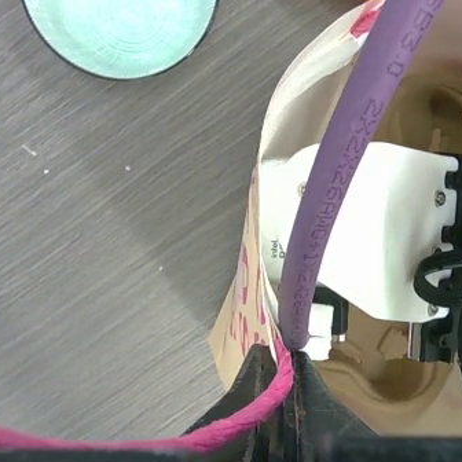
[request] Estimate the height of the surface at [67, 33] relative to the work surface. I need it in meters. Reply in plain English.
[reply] The surface at [67, 33] is 0.037 meters above the work surface.
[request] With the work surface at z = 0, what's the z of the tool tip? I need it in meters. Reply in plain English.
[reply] To bring its tips level with the work surface, the hand must descend 0.248 meters.
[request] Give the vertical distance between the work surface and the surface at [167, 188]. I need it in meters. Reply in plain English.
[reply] The surface at [167, 188] is 0.000 meters above the work surface.
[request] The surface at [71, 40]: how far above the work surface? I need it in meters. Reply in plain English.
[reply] Relative to the work surface, the height of the surface at [71, 40] is 0.039 meters.
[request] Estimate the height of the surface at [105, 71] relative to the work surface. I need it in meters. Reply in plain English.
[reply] The surface at [105, 71] is 0.052 meters above the work surface.
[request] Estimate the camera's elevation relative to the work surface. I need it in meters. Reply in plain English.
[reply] The camera is 0.391 meters above the work surface.
